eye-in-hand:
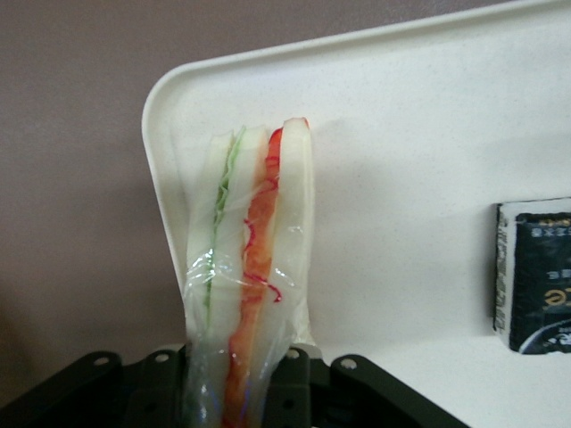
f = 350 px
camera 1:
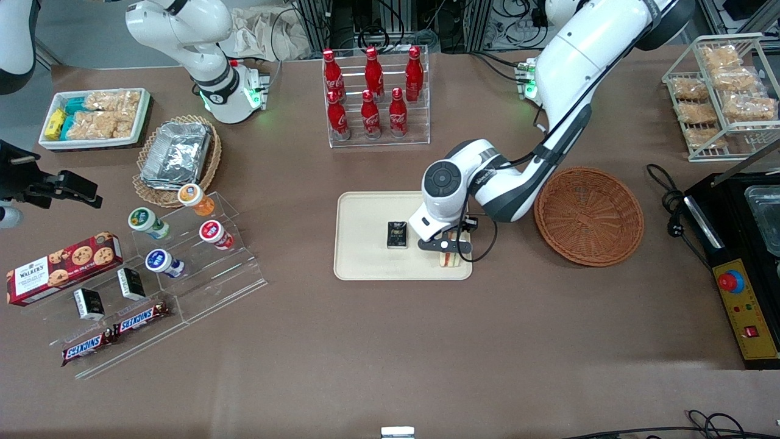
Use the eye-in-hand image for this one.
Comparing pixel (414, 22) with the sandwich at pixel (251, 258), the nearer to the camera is the sandwich at pixel (251, 258).
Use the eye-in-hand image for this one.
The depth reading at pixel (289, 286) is 137 millimeters.
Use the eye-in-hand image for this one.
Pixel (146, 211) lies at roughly 214 millimeters from the camera.
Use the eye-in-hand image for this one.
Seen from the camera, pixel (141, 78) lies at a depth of 194 millimeters.
